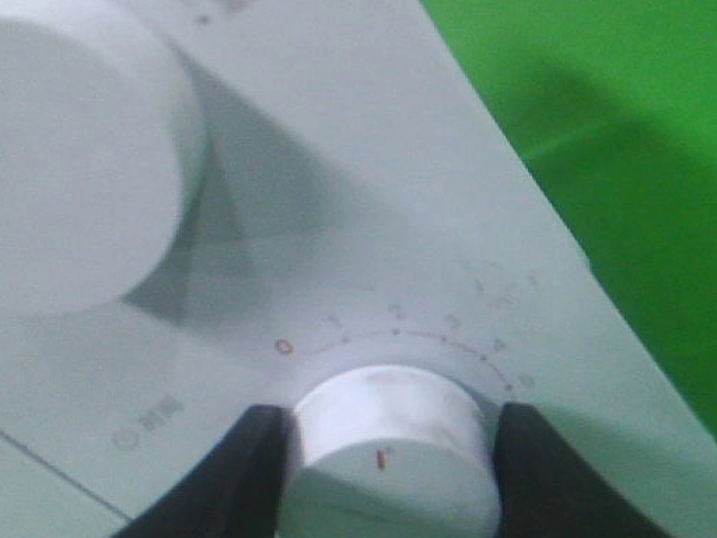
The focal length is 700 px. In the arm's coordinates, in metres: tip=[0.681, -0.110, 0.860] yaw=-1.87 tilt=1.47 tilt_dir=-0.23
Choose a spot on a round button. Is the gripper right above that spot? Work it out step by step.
Round button: pixel (392, 500)
Going straight down, the gripper lands at: (386, 460)
Offset right in the picture ≈ 0.003 m
Offset up in the picture ≈ -0.013 m
Picture right, in the arm's axes = (cos(yaw), sin(yaw)) = (cos(-1.87), sin(-1.87)) = (-0.295, -0.956)
Picture up, in the arm's axes = (-sin(yaw), cos(yaw)) = (0.956, -0.295)
Move = offset right · picture right + offset up · picture up = 0.003 · (-0.295, -0.956) + (-0.013) · (0.956, -0.295) = (-0.013, 0.001) m
Goal = tip + move = (0.681, -0.110) + (-0.013, 0.001) = (0.668, -0.109) m
Distance to move = √((-0.013)² + 0.001²) = 0.013 m
Lined up (within 0.02 m)? 0.013 < 0.02, so yes
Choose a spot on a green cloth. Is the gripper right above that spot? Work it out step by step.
Green cloth: pixel (660, 97)
Going straight down, the gripper lands at: (386, 460)
Offset right in the picture ≈ 0.122 m
Offset up in the picture ≈ 0.287 m
Picture right, in the arm's axes = (cos(yaw), sin(yaw)) = (cos(-1.87), sin(-1.87)) = (-0.295, -0.956)
Picture up, in the arm's axes = (-sin(yaw), cos(yaw)) = (0.956, -0.295)
Move = offset right · picture right + offset up · picture up = 0.122 · (-0.295, -0.956) + 0.287 · (0.956, -0.295) = (0.238, -0.201) m
Goal = tip + move = (0.681, -0.110) + (0.238, -0.201) = (0.919, -0.311) m
Distance to move = √(0.238² + (-0.201)²) = 0.312 m
Lined up (within 0.02 m)? 0.312 ≥ 0.02, so no
